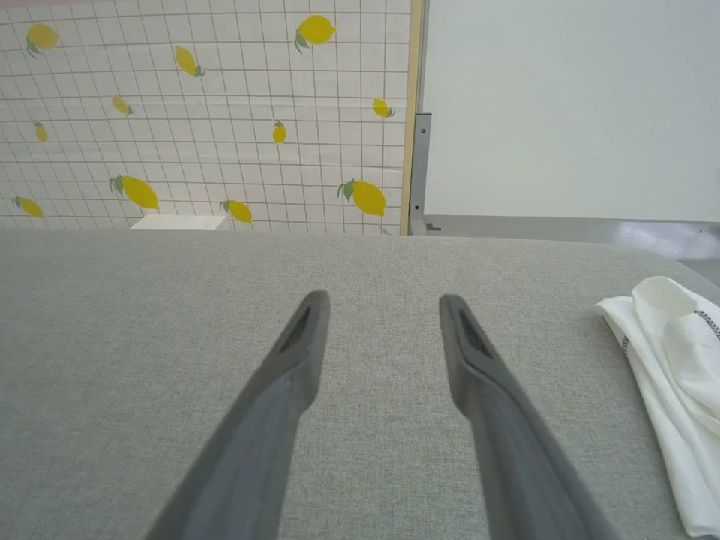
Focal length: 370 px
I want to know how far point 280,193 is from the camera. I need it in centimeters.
It's roughly 92.7 centimeters from the lens.
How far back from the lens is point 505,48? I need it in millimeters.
It's 855 millimeters away.
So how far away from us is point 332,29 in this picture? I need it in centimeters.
Close to 72.2 centimeters.
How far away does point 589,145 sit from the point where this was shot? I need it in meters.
It's about 0.964 meters away.
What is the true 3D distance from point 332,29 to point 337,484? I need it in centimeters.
Straight line: 79.9 centimeters.
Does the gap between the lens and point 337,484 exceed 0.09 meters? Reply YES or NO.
YES
